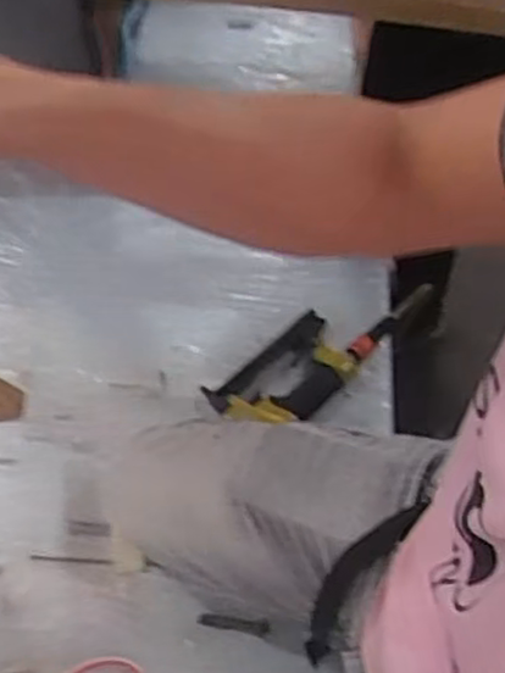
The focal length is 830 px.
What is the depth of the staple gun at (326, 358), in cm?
102.0
